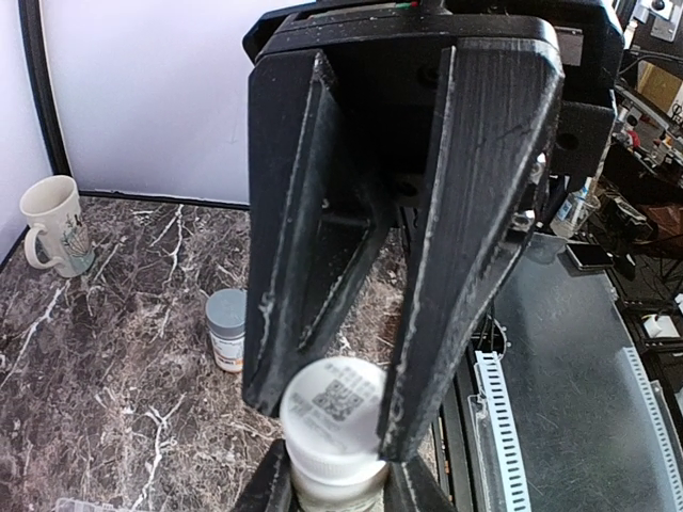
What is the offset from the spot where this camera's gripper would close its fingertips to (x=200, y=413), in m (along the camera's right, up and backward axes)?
(-0.159, -0.130, -0.297)

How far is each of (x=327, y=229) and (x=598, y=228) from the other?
3.086 meters

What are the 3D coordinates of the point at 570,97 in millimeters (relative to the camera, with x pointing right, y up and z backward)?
(59, 39, -71)

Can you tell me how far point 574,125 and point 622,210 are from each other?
10.679 ft

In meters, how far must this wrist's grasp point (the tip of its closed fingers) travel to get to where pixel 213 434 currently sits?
0.349

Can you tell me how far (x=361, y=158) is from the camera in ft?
0.322

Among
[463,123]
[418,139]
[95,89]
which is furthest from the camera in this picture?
[95,89]

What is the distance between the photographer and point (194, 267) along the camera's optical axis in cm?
54.0

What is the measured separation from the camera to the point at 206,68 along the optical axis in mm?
530

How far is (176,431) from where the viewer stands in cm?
36.7

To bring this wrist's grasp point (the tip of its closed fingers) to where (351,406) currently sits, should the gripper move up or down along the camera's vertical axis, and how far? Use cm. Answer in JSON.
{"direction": "up", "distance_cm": 2.3}

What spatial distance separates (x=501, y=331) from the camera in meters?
0.544

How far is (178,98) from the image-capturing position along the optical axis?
1.852 feet

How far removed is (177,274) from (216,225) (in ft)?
0.406

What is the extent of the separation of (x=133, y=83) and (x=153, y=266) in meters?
0.330

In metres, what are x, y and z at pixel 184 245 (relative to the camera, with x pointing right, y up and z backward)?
(-0.243, 0.019, -0.567)

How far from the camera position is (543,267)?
67.9cm

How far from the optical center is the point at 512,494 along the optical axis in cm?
35.9

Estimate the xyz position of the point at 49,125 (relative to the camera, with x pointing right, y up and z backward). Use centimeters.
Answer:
(-56.1, 26.3, -54.3)

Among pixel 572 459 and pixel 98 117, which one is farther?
pixel 98 117

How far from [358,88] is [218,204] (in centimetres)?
61.2

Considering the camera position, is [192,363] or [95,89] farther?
[95,89]

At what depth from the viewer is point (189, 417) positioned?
0.383m

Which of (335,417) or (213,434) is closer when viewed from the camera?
(335,417)

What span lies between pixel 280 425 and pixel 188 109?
532 millimetres

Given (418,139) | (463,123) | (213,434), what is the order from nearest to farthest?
(463,123) < (418,139) < (213,434)

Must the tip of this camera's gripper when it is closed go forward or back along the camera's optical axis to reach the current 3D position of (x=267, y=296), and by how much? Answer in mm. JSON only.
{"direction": "back", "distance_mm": 22}
